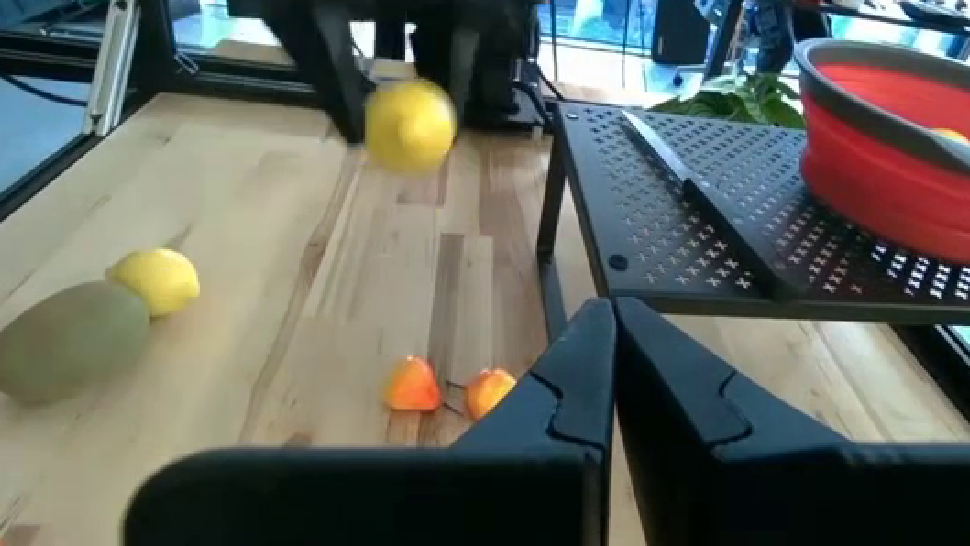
From what you can see on screen, is the black perforated stand at (x=664, y=261) up or down from the small orange fruit at (x=411, y=389)? Return JSON.
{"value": "up"}
Is the small orange fruit at (x=411, y=389) over 5 cm wide? Return JSON.
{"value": false}
Which horizontal direction does the black perforated stand at (x=664, y=261) take toward the small orange fruit at (x=411, y=389) in this image, right or left? Return JSON.
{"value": "left"}
